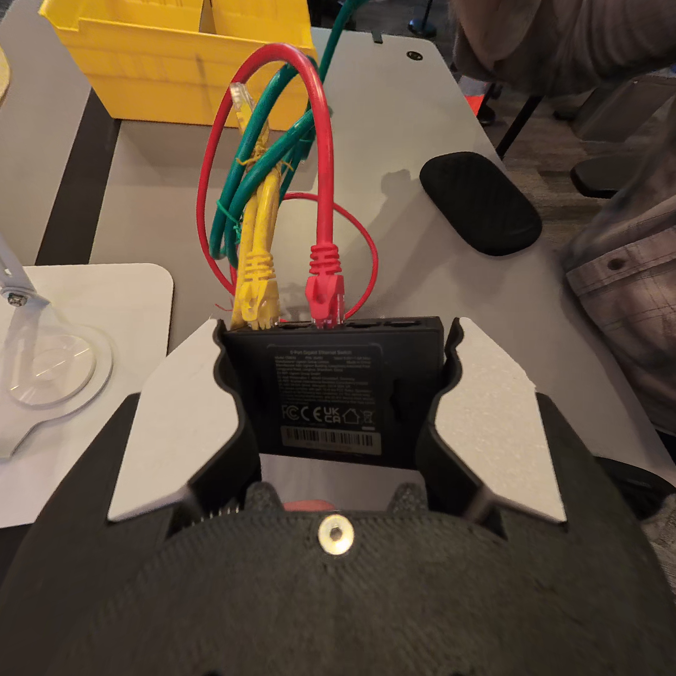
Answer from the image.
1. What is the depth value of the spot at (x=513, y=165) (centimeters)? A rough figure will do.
178cm
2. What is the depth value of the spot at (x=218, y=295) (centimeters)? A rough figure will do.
30cm
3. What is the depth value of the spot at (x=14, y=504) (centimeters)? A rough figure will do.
21cm
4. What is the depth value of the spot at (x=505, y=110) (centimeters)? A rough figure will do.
203cm
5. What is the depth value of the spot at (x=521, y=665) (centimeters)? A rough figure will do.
4cm
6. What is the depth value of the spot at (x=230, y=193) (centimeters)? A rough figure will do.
13cm
